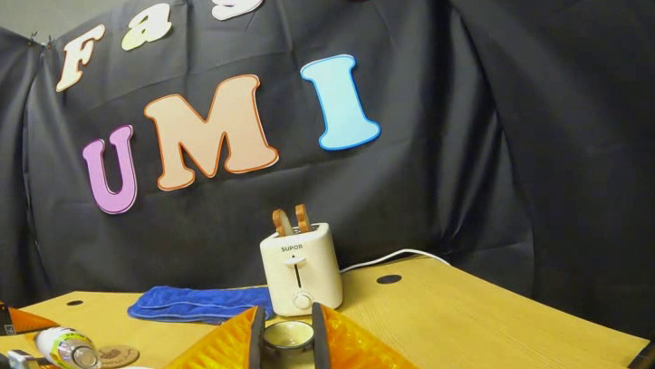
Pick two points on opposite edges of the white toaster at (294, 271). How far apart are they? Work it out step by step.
Actual span ≈ 13.1 cm
Edges: (266, 278), (336, 262)
Apparent span = √((336 − 266)² + (278 − 262)²) = 72 px
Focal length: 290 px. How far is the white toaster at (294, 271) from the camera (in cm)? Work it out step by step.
Depth = focal length × actual span / apparent span = 290 × 13.1 / 72 = 52.8 cm
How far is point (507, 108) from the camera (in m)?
0.590
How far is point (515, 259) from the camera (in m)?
0.582
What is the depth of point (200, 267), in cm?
83.8
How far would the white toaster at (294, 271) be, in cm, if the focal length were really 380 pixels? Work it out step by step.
Depth = focal length × actual span / apparent span = 380 × 13.1 / 72 = 69.1 cm
